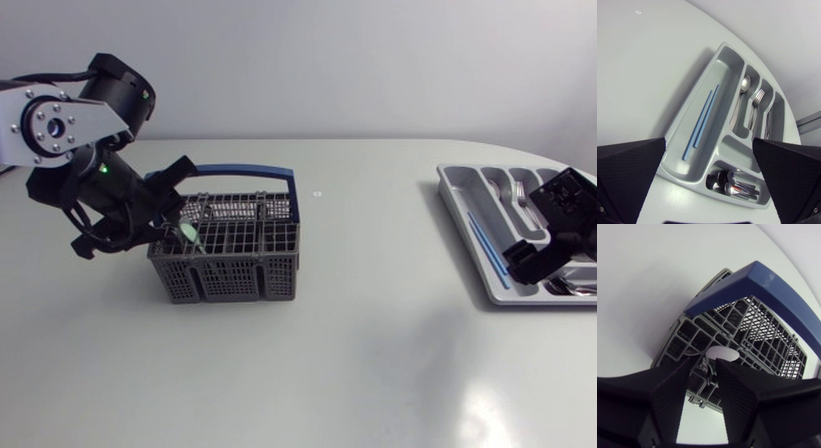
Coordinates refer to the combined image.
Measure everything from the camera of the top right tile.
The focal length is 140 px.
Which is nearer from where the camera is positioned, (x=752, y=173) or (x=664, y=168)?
(x=664, y=168)

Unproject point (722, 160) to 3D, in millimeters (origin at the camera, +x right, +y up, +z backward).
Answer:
(23, -86, -239)

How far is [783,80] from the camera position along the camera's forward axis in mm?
674

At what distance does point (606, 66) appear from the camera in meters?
0.218

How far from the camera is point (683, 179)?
0.687ft

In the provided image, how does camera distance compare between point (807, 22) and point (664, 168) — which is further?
point (807, 22)

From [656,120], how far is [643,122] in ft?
0.081

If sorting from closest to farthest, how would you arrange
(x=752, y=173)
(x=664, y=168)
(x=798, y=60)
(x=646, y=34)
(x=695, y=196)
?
(x=664, y=168) → (x=695, y=196) → (x=752, y=173) → (x=646, y=34) → (x=798, y=60)

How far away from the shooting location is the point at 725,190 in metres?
0.237

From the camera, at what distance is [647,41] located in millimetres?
291

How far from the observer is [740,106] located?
374mm

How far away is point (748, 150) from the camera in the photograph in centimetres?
29.0

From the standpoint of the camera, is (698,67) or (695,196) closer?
(695,196)

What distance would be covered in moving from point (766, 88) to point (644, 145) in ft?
1.392

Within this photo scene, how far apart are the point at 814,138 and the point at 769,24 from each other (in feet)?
3.167

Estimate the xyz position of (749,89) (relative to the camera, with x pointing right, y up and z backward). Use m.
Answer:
(0.119, 0.066, -0.398)

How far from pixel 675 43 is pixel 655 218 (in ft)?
1.300

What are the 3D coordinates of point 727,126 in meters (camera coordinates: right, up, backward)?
(0.035, -0.028, -0.265)

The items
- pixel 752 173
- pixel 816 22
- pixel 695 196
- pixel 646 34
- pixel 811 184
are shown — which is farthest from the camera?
pixel 816 22

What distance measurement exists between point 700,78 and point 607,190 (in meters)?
0.251

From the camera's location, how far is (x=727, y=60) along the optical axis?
397 millimetres

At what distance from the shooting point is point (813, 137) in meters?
0.914

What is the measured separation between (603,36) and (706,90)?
0.292 m
